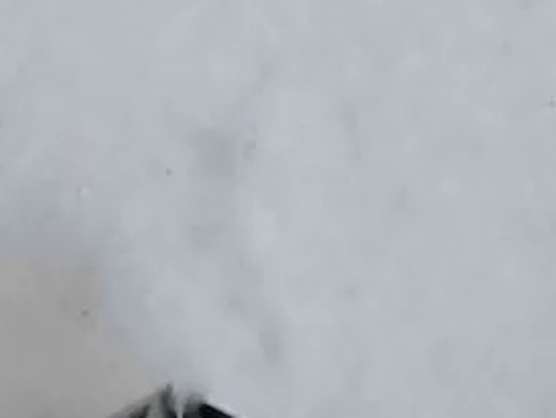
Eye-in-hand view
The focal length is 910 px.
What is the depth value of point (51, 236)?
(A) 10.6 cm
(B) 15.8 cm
B
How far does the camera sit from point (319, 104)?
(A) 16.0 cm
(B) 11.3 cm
A
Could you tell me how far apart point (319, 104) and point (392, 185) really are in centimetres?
1.9 cm.
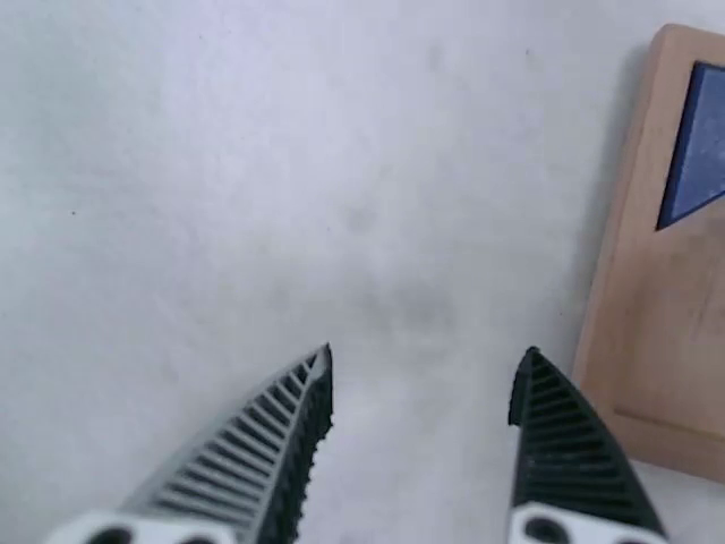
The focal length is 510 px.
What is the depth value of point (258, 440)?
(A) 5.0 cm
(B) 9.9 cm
B
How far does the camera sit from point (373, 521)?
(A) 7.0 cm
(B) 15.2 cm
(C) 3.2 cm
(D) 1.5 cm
B
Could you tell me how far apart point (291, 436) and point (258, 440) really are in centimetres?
0.7 cm.
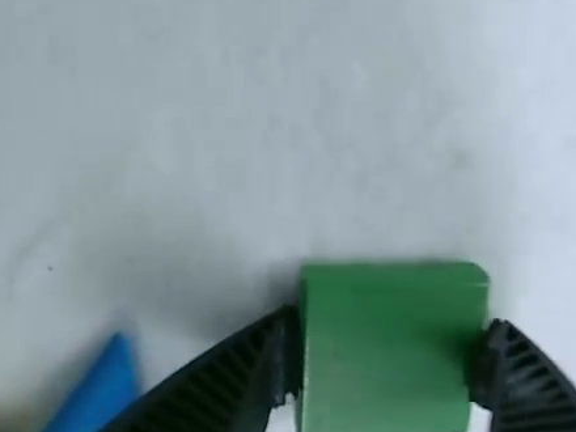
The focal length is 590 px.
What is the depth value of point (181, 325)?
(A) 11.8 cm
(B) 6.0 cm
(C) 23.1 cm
A
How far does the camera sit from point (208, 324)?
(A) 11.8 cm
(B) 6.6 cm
A
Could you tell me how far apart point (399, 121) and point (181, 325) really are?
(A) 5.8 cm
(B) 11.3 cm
A
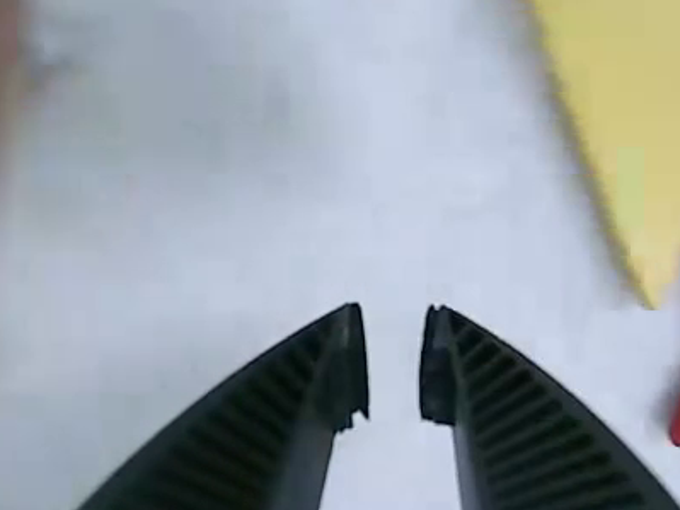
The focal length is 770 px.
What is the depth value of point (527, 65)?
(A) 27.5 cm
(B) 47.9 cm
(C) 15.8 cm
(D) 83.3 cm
C
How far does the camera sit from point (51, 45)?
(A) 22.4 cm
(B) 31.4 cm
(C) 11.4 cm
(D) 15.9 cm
D
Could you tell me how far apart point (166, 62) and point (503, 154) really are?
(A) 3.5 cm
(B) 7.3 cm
B
